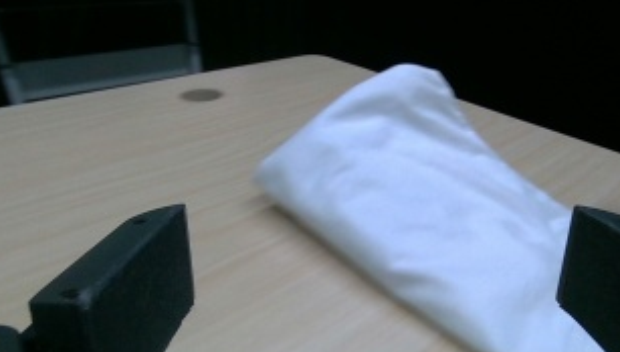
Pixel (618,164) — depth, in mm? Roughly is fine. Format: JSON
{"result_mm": 391}
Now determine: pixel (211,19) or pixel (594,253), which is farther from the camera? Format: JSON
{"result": "pixel (211,19)"}
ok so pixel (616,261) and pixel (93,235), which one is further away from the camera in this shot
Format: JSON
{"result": "pixel (93,235)"}
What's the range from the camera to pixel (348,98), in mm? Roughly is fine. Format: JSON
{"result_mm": 318}
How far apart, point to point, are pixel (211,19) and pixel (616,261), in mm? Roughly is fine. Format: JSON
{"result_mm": 2363}
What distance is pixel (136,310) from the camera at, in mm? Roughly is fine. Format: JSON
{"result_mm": 74}
